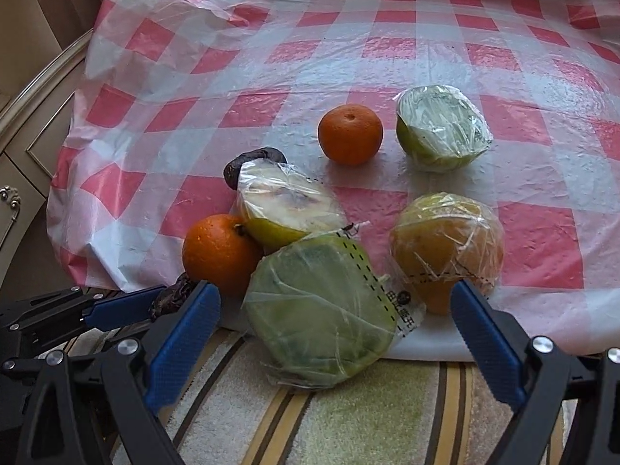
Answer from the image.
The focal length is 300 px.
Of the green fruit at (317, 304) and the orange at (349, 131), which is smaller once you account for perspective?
The orange.
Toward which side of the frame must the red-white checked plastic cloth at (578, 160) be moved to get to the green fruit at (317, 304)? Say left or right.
Left.
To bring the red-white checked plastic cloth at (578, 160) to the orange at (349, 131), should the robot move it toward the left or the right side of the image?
Left.
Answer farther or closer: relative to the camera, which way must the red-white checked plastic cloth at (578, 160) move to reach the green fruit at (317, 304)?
Closer.
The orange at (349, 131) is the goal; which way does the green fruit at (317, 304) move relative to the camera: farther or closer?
Farther.
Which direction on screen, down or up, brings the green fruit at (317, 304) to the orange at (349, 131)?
Up.
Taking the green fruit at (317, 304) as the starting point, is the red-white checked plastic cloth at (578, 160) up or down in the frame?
Up.
